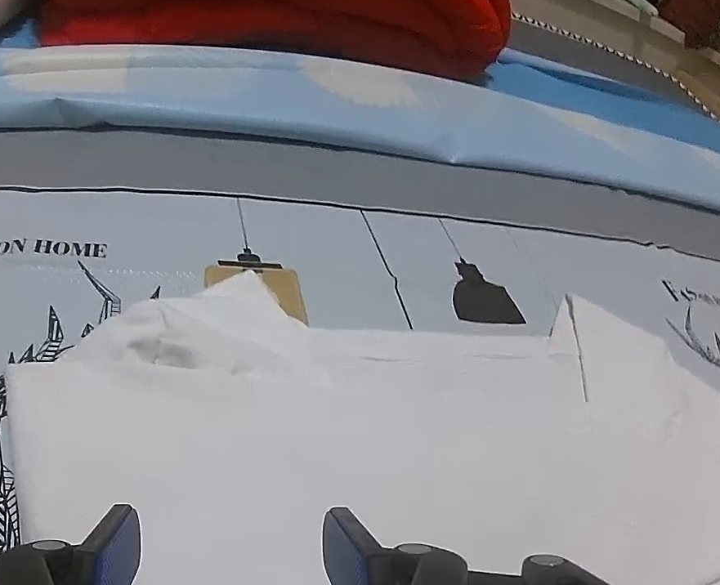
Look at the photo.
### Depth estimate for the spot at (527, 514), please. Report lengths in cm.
About 30.8 centimetres.

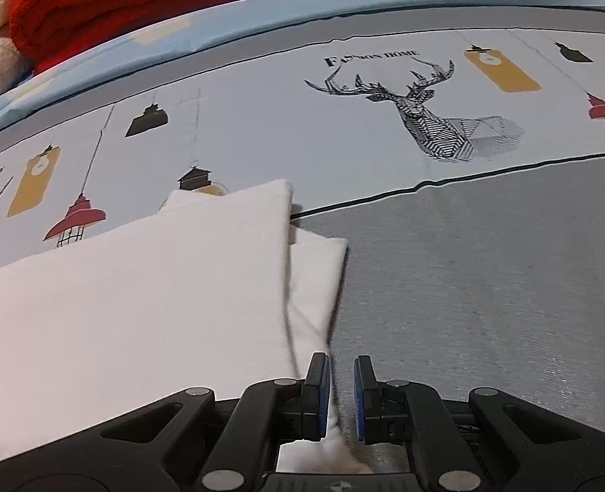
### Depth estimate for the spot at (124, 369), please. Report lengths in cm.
About 25.4 centimetres.

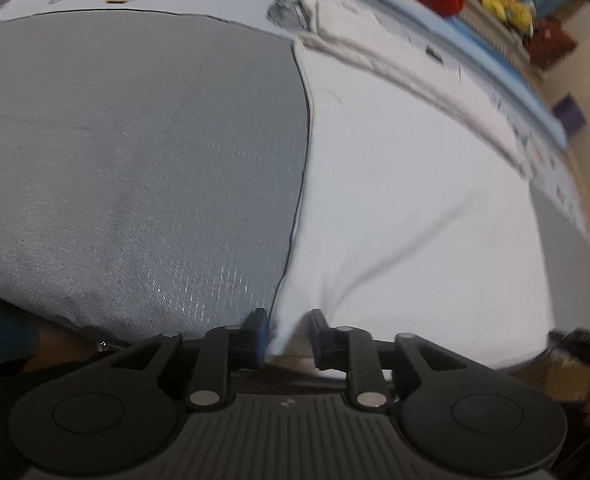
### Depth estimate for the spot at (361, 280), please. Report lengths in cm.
About 21.1 centimetres.

